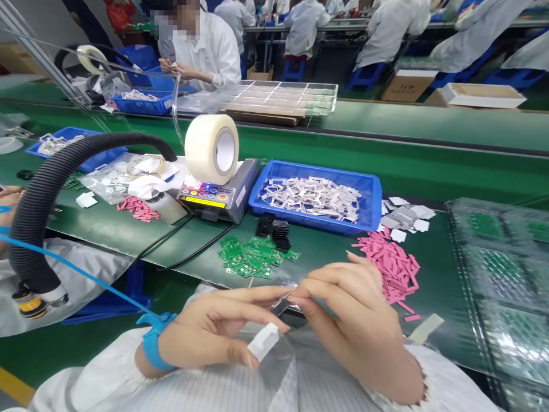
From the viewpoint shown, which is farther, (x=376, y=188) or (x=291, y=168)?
(x=291, y=168)

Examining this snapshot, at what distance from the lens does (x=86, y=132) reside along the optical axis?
0.482m

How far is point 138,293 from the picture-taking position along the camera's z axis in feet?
2.583

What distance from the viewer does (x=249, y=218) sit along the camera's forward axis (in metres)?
0.429

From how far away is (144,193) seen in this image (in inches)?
10.92

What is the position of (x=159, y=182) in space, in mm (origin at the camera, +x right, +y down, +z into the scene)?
(-211, -58, 291)

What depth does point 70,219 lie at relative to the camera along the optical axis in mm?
363

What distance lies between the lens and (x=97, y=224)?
14.48 inches

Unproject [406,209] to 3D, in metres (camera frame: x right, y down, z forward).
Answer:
(0.283, 0.010, 0.467)

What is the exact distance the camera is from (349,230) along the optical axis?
41.1 cm

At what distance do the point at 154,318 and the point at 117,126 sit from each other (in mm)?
1366

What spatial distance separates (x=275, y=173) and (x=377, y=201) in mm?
239

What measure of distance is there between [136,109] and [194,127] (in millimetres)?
806

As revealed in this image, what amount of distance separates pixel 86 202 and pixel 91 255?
247 millimetres

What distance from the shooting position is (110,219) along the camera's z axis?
38.2 cm

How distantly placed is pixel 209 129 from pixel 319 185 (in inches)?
12.60

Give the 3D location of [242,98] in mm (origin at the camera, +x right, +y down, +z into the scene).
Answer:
(-130, -576, 697)

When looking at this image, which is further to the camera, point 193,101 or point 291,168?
point 193,101

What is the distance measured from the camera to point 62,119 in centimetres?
134.4

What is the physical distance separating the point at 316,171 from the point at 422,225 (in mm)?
267
